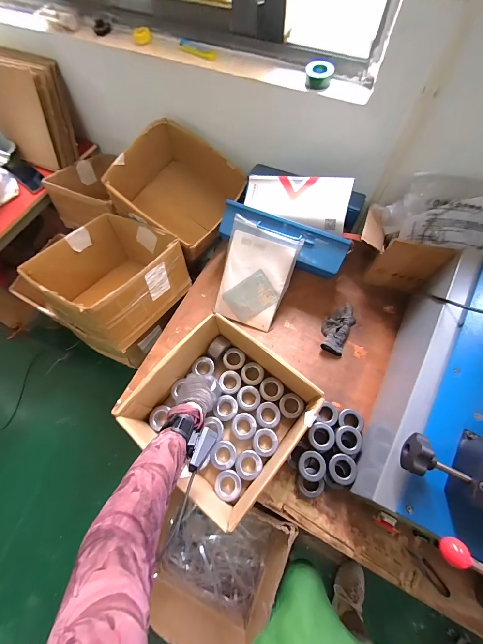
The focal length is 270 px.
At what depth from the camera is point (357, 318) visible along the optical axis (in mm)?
790

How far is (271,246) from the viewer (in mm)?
720

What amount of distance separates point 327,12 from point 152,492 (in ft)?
3.38

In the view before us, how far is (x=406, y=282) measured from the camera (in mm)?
742

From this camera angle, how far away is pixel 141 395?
589mm

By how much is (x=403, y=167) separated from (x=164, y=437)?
2.593ft

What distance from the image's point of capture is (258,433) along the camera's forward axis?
0.65 meters

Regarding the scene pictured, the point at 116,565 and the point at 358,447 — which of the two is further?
the point at 358,447

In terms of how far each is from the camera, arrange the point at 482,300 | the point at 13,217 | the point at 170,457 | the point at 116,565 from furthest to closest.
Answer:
1. the point at 13,217
2. the point at 482,300
3. the point at 170,457
4. the point at 116,565

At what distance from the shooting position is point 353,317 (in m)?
0.79

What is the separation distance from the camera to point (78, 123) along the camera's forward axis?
1023 millimetres

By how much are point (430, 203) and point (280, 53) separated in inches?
20.43

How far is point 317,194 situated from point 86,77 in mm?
855

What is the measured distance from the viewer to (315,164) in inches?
30.15

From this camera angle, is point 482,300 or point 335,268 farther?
point 335,268

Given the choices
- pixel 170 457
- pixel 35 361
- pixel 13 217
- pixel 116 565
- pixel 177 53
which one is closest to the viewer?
pixel 116 565

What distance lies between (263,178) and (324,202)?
0.664 feet

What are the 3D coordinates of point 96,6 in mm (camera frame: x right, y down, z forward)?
(-435, -942, 803)

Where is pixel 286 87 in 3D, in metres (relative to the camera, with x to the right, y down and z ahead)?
(0.107, -0.562, 0.645)

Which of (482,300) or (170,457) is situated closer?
(170,457)

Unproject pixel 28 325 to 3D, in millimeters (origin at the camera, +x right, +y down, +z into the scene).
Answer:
(-1106, 19, 1397)

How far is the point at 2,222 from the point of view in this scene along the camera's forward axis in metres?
1.00

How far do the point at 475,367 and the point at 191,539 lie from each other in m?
0.84
